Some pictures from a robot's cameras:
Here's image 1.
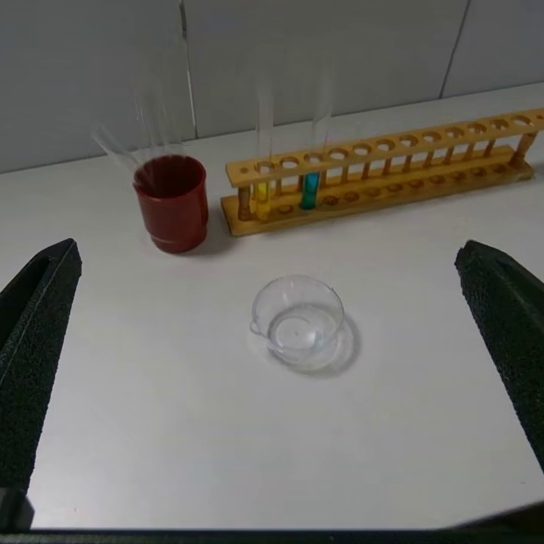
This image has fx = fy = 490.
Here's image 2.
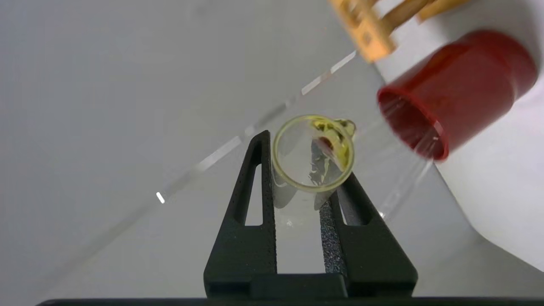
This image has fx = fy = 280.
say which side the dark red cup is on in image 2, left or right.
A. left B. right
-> B.
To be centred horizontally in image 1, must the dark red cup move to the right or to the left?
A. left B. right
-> B.
